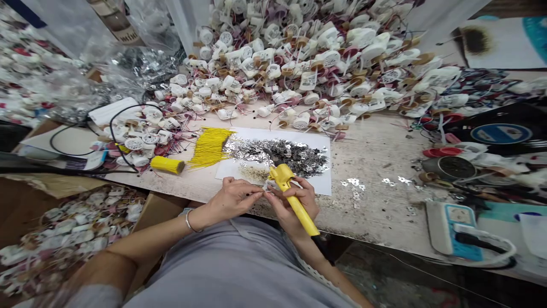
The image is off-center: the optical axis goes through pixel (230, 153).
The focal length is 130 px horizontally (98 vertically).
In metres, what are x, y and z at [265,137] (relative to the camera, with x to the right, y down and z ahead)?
(0.102, -0.060, 0.385)

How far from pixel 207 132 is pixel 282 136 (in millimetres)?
223

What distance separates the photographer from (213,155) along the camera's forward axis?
37.7 centimetres

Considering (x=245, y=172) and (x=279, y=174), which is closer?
(x=279, y=174)

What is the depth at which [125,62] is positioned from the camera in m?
0.419

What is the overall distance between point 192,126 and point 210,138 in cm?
10.3

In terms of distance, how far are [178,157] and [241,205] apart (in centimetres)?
26.4

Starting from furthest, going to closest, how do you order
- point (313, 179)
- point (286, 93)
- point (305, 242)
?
point (286, 93), point (313, 179), point (305, 242)

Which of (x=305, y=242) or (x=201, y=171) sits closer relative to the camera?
(x=305, y=242)

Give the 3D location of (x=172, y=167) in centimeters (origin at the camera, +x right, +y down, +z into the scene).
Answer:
(-15.0, 4.8, 34.3)

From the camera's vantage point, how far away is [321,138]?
0.375 m

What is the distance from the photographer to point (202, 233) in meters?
0.289

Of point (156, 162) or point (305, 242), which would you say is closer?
point (305, 242)

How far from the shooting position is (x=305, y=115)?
1.212 ft

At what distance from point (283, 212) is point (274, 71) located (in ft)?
1.486

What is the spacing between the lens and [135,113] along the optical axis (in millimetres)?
427

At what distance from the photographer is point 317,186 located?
0.323m

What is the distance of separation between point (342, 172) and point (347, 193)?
0.068 meters

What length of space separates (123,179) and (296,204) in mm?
462

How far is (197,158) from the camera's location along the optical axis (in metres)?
0.383

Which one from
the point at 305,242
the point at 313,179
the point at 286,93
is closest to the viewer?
the point at 305,242

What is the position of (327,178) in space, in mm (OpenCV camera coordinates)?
(240, 83, 328)

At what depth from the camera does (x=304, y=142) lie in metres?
0.367
